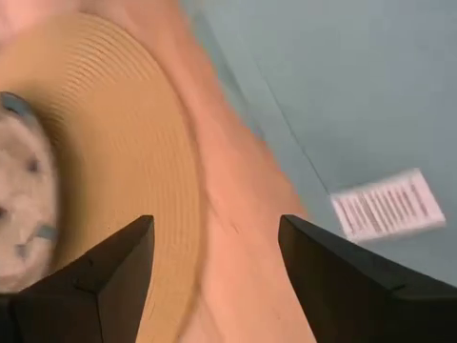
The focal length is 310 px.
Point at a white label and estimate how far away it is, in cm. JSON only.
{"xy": [381, 206], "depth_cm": 15.7}
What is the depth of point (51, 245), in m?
0.272
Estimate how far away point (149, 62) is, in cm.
23.7
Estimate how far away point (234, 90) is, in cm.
20.1
